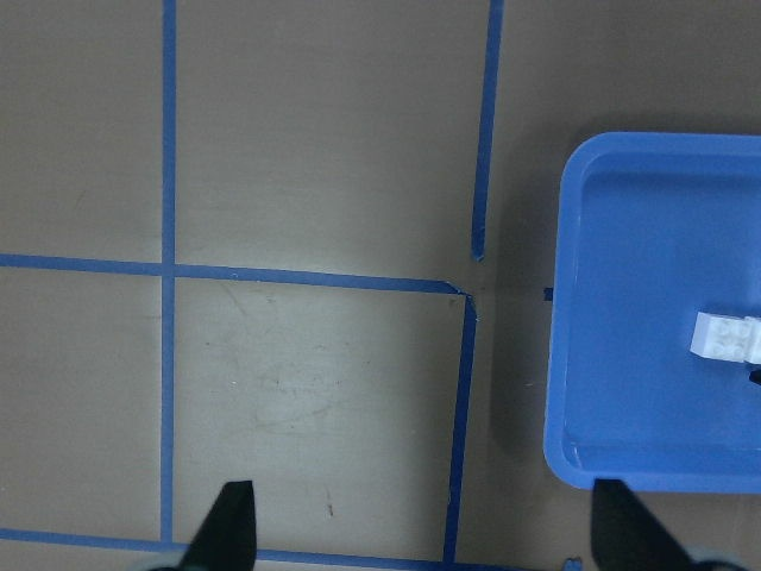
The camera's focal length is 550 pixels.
Where's the shallow glossy blue plastic tray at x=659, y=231 relative to the claw, left or right?
Answer: right
Please tell me how far I should go up or down in the end effector's frame to center on the shallow glossy blue plastic tray. Answer in millimeters. No need to be exact.
Answer: 72 mm up
Along the line the hand is pointing, how far ahead of the fingertips does the shallow glossy blue plastic tray lie (millimeters)? No need to be exact.
Answer: 270 mm
